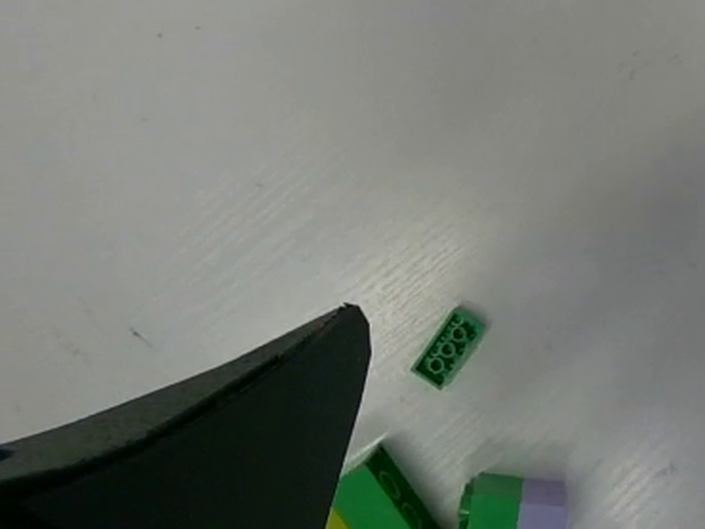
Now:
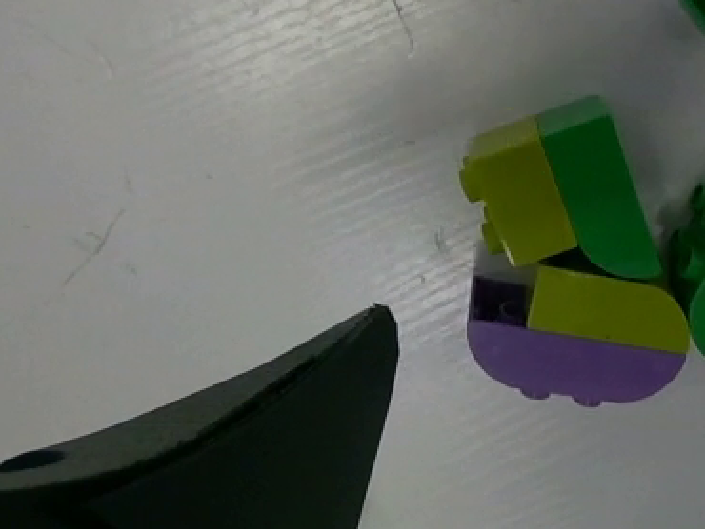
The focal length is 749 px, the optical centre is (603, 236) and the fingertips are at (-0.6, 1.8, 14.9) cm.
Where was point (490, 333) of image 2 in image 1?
out of view
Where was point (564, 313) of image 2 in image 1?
out of view
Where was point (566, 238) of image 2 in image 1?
out of view
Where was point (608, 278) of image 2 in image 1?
out of view
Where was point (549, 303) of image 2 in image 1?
out of view
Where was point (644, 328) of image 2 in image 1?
out of view
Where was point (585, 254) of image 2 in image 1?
out of view
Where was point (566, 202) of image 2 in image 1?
[350, 526]
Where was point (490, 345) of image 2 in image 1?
out of view
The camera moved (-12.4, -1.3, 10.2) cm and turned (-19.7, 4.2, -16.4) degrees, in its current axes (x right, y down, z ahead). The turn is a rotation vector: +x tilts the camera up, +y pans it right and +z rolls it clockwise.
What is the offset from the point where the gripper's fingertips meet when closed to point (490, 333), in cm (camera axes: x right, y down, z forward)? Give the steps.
In image 1: out of view, so can't triangulate
Estimated depth ≈ 20.7 cm
Right of the camera = (x - centre x) × depth / focal length = (490 - 603) × 20.7 / 749 = -3.1 cm
Down from the camera = (y - centre y) × depth / focal length = (333 - 236) × 20.7 / 749 = 2.7 cm
From the fingertips = (right, down, depth) - fingertips = (-3.1, 2.7, 20.7) - (-0.6, 1.8, 14.9) = (-2.5, 0.9, 5.8) cm
Between the fingers? no
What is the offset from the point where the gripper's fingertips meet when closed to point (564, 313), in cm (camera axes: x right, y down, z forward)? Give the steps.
In image 1: out of view, so can't triangulate
Estimated depth ≈ 20.7 cm
Right of the camera = (x - centre x) × depth / focal length = (564 - 603) × 20.7 / 749 = -1.1 cm
Down from the camera = (y - centre y) × depth / focal length = (313 - 236) × 20.7 / 749 = 2.1 cm
From the fingertips = (right, down, depth) - fingertips = (-1.1, 2.1, 20.7) - (-0.6, 1.8, 14.9) = (-0.5, 0.3, 5.8) cm
Between the fingers? no
